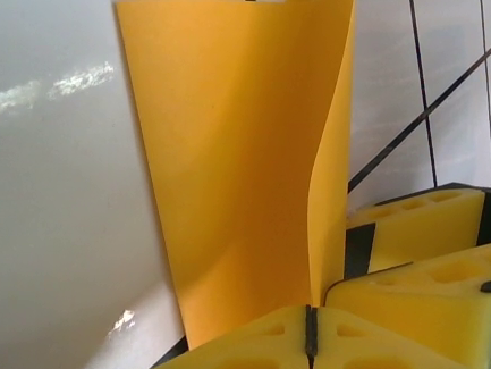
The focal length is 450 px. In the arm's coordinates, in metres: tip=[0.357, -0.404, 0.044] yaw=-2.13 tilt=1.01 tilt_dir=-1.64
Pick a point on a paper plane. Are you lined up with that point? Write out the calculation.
Paper plane: pixel (240, 152)
Going straight down, the gripper lands at: (214, 300)
Offset right in the picture ≈ 0.008 m
Offset up in the picture ≈ 0.037 m
Picture right, in the arm's axes = (cos(yaw), sin(yaw)) = (cos(-2.13), sin(-2.13)) = (-0.531, -0.848)
Picture up, in the arm's axes = (-sin(yaw), cos(yaw)) = (0.848, -0.531)
Move = offset right × picture right + offset up × picture up = 0.008 × (-0.531, -0.848) + 0.037 × (0.848, -0.531) = (0.027, -0.026) m
New position = tip + move = (0.357, -0.404) + (0.027, -0.026) = (0.384, -0.430) m
Distance to move = √(0.027² + (-0.026)²) = 0.037 m
Lined up (within 0.02 m)? 0.037 ≥ 0.02, so no
